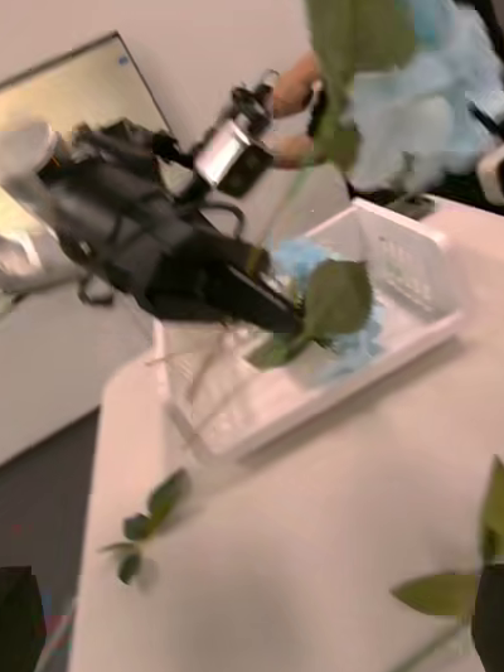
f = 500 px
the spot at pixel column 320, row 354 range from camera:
0.68m
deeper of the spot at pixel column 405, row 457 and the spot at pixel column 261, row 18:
The spot at pixel column 261, row 18
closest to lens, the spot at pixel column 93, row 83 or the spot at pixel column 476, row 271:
The spot at pixel column 476, row 271
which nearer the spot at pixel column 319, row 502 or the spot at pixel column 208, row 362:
The spot at pixel column 319, row 502
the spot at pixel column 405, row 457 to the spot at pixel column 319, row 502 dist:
0.09m
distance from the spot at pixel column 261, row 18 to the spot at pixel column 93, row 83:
0.74m
